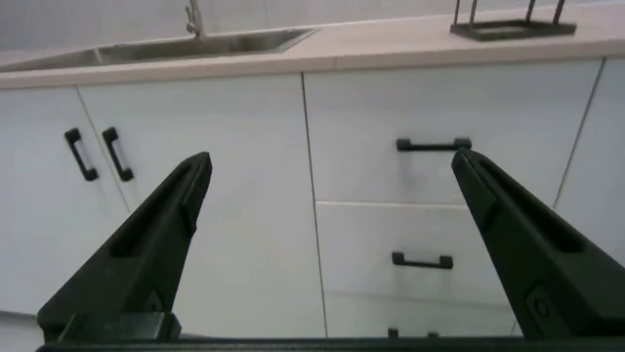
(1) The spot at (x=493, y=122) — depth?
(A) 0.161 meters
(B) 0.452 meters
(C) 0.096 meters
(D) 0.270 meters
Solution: (B)
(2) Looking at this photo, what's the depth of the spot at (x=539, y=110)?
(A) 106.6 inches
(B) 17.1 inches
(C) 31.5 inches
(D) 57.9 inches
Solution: (B)
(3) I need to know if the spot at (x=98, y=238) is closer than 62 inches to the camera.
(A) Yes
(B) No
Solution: (A)
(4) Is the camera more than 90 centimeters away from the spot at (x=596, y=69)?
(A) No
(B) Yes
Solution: (A)
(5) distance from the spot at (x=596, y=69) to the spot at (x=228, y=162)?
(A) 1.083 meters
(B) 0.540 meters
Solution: (B)
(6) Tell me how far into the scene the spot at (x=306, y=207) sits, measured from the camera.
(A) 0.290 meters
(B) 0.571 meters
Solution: (B)
